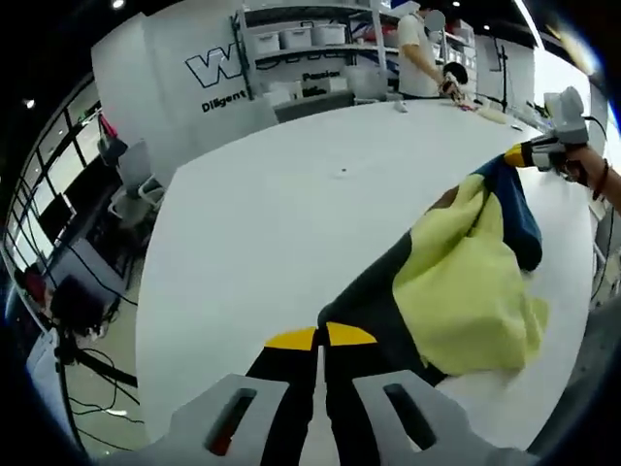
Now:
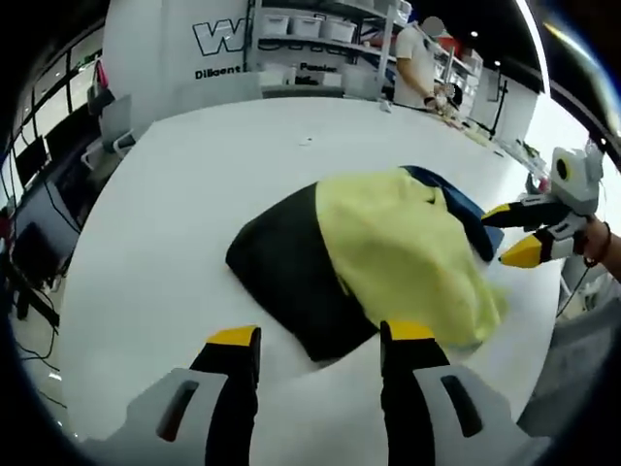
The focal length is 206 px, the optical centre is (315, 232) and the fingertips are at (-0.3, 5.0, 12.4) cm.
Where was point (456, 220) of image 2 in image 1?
[512, 253]
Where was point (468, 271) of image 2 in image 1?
[521, 306]
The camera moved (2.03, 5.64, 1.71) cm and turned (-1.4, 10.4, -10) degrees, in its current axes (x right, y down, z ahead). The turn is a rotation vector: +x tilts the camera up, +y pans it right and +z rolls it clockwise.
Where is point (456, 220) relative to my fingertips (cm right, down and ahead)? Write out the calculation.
Same point in image 1: (512, 253)
Lens distortion: too large to triangulate
Depth by eye: about 18.3 cm
Right of the camera: about 15.2 cm
Down from the camera: about -1.3 cm
Offset = (right, down, depth) - fingertips = (15.2, -1.3, 18.3) - (-0.3, 5.0, 12.4) = (15.5, -6.3, 5.9) cm
Between the fingers? no
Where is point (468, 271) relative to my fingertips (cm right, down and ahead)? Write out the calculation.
Same point in image 1: (521, 306)
Lens distortion: too large to triangulate
Depth by eye: about 14.9 cm
Right of the camera: about 14.1 cm
Down from the camera: about 3.6 cm
Offset = (right, down, depth) - fingertips = (14.1, 3.6, 14.9) - (-0.3, 5.0, 12.4) = (14.4, -1.4, 2.5) cm
Between the fingers? no
